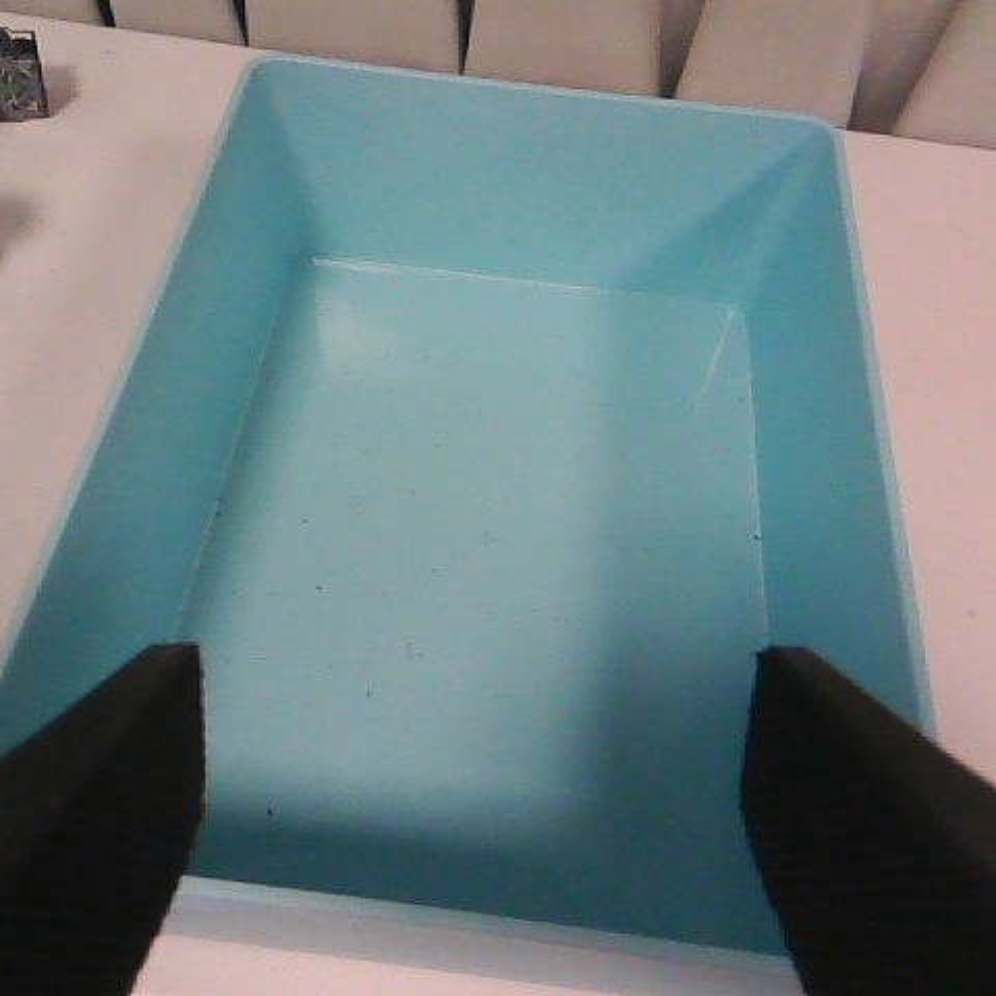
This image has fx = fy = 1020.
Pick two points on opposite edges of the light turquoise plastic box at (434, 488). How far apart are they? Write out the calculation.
Physical size ≈ 23.2 cm
Edge pixels: (100, 443), (904, 552)
Apparent size = √((904 - 100)² + (552 - 443)²) = 811 px
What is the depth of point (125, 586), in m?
0.322
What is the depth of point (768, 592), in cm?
38.7
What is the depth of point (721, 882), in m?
0.329
